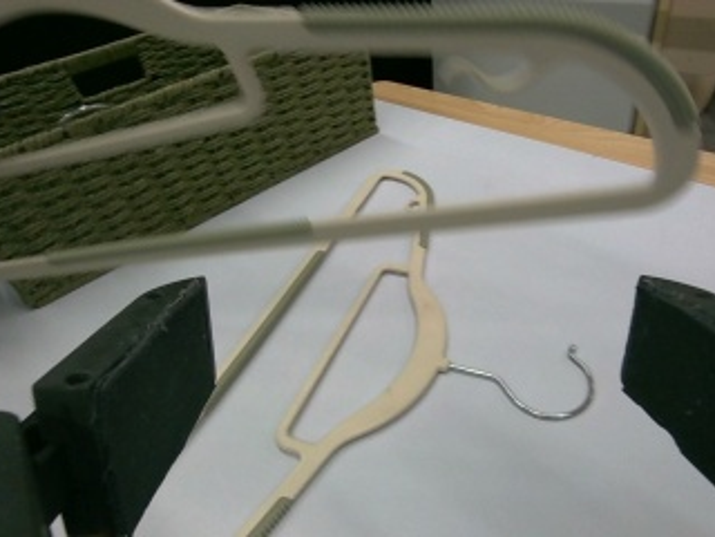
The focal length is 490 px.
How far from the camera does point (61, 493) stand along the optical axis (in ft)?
0.20

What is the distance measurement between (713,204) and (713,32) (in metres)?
1.14

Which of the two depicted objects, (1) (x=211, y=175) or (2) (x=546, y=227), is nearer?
(2) (x=546, y=227)

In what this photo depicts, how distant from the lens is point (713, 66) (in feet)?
3.89

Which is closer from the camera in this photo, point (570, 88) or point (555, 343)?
point (555, 343)

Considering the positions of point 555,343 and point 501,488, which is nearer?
point 501,488

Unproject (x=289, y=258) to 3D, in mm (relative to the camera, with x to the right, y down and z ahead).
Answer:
(-54, -8, 388)

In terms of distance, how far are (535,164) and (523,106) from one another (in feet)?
4.28

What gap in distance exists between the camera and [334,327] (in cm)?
32.1

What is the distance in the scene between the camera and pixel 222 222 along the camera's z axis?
1.465 feet

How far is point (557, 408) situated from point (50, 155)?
0.37m

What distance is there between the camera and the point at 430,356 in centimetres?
28.2

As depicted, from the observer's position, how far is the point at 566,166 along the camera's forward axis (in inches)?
16.76

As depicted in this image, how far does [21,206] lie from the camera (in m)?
0.36

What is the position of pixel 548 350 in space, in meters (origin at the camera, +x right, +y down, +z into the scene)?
(0.111, 0.047, 0.278)

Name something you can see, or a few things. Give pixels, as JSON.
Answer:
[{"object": "held hanger", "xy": [461, 34]}, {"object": "flat hanger", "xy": [394, 325]}]

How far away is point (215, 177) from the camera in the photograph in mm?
441

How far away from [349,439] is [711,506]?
16.4 centimetres
